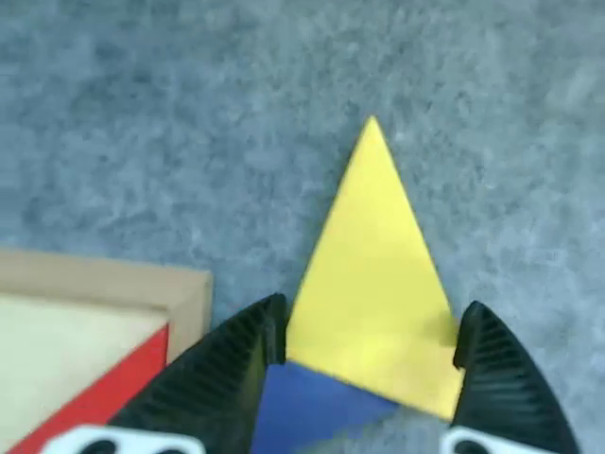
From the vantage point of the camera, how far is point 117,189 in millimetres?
124

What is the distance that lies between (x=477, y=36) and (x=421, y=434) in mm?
115

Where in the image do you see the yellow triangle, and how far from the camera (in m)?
[373, 273], 0.114 m

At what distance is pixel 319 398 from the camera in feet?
0.403

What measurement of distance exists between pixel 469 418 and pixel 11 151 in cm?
13.8

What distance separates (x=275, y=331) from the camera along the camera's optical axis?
108 millimetres

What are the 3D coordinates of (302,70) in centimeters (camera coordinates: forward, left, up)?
(11.9, 0.3, 4.4)

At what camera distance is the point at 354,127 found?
0.120 meters

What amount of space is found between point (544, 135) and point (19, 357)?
0.166 metres

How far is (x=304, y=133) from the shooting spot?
0.121 meters

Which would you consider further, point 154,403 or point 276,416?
point 276,416

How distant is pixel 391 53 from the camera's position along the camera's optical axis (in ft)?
0.386

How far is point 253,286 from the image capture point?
0.126m

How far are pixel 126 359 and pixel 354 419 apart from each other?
6.7 cm

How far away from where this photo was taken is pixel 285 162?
4.79 inches

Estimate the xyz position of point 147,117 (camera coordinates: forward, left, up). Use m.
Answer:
(0.122, 0.047, 0.031)
